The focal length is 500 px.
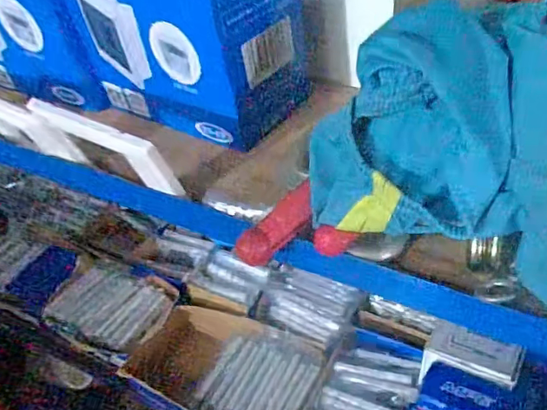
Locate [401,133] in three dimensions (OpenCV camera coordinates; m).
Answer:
(0.069, -0.037, 0.265)

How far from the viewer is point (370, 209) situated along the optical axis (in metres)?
0.26

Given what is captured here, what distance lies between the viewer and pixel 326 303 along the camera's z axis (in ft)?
2.68

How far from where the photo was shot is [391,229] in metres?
0.26

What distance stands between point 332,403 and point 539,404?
0.28 m

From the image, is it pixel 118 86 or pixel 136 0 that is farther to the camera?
pixel 118 86

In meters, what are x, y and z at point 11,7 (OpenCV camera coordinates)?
(-0.196, -0.148, 0.439)

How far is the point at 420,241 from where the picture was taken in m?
0.30

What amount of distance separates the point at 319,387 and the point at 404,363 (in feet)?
0.43

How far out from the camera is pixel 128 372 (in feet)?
2.73

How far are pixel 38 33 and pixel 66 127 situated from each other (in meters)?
0.12

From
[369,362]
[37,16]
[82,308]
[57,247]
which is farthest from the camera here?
[57,247]

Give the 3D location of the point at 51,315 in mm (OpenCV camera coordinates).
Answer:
(-372, 197, 906)

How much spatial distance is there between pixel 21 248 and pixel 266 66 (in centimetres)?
82.0

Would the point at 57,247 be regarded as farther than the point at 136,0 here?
Yes

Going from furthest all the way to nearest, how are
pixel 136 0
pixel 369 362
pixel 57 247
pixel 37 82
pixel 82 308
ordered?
pixel 57 247
pixel 82 308
pixel 369 362
pixel 37 82
pixel 136 0

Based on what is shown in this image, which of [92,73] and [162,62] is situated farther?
[92,73]

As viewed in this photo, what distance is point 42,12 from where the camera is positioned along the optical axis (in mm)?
437

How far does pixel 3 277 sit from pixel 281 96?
2.687 ft

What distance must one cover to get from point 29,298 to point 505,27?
98.7 cm

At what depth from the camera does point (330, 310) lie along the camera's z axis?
0.81m

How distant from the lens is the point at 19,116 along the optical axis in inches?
15.96

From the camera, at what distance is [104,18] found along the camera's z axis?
1.324ft
